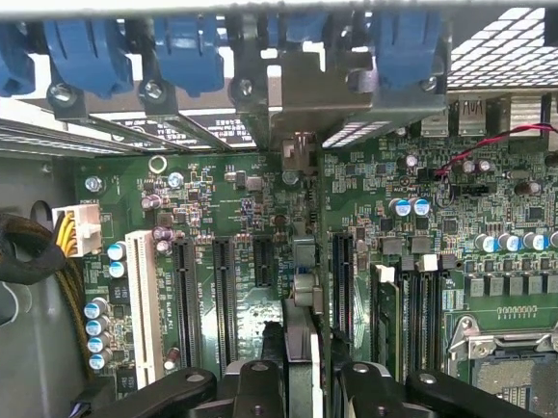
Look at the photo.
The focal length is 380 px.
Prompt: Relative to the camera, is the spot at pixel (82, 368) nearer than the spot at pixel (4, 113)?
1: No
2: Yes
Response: 1: No

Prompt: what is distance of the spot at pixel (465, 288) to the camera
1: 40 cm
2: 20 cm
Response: 2: 20 cm

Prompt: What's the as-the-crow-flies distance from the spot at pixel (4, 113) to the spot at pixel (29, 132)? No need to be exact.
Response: 2 cm

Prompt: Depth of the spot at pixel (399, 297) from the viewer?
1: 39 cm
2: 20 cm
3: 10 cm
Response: 2: 20 cm

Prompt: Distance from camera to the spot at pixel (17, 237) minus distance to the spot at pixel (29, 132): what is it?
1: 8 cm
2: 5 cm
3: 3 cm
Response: 2: 5 cm

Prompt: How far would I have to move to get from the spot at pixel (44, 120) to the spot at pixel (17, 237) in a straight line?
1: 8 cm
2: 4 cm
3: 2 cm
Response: 1: 8 cm

